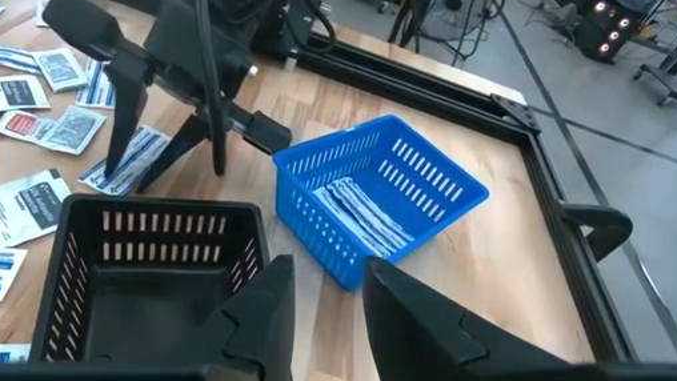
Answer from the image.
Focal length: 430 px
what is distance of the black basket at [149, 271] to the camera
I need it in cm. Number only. 28.2
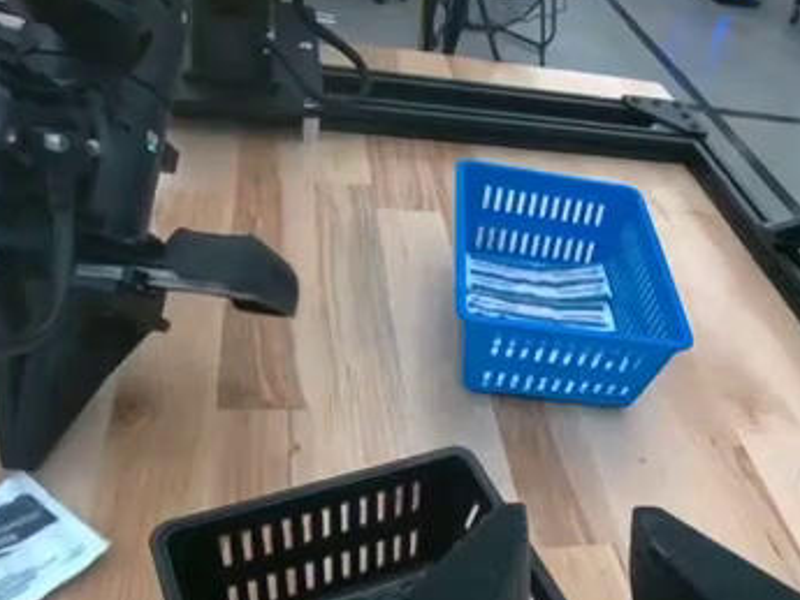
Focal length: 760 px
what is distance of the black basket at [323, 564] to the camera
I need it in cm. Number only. 27.4
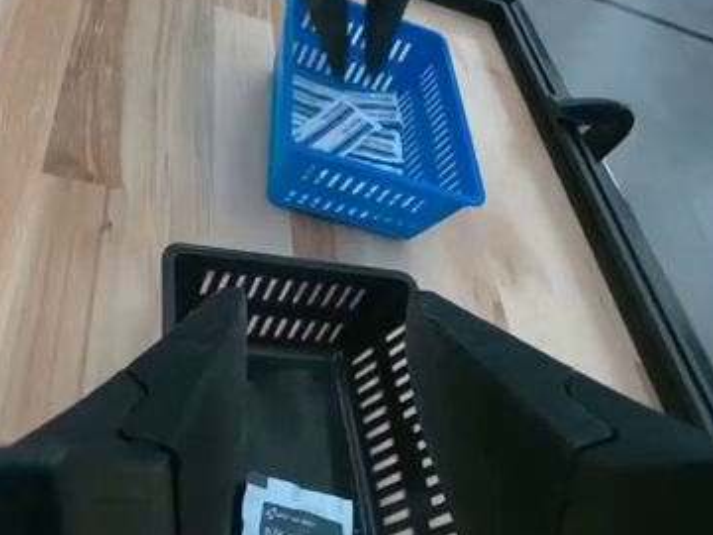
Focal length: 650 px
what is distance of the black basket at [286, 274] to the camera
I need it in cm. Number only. 26.5
